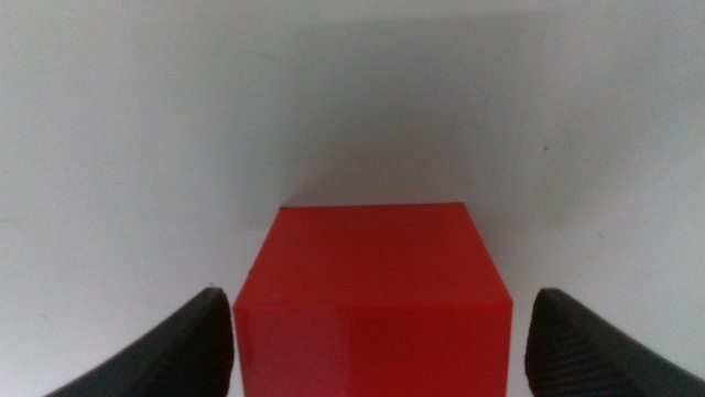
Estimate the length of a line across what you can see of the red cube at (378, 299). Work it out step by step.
Physical size ~ 5.4 cm
Edges: (236, 299), (510, 299)
Apparent size = 510 - 236 = 274 px
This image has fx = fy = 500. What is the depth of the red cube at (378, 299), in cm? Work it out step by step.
Distance = focal length * physical size / apparent size = 500 * 5.4 / 274 = 9.9 cm
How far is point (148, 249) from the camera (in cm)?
14.8
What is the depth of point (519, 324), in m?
0.16
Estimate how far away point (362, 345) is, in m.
0.10
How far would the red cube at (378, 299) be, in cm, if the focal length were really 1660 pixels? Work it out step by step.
Distance = focal length * physical size / apparent size = 1660 * 5.4 / 274 = 32.7 cm
